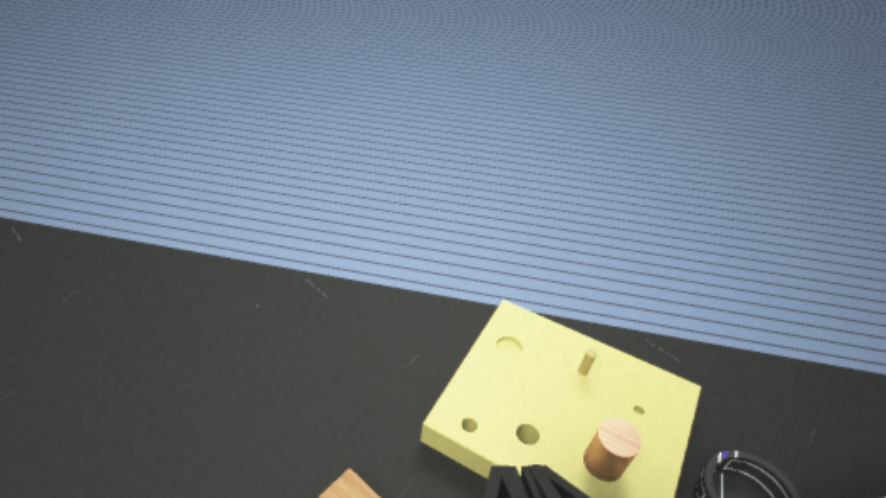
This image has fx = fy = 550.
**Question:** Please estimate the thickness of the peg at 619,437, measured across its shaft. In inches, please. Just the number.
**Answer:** 0.7

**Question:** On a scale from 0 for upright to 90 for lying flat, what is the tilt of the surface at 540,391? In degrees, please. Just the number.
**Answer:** 90

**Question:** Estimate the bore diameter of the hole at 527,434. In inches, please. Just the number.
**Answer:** 0.4

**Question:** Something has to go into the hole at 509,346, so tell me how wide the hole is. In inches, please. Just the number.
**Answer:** 0.6

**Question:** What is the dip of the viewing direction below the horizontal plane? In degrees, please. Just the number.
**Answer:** 42

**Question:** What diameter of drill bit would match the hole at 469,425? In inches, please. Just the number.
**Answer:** 0.3

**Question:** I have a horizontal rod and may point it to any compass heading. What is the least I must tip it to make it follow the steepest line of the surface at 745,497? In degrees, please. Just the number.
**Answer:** 0

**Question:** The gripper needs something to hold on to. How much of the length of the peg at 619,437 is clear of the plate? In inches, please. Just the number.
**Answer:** 0.9

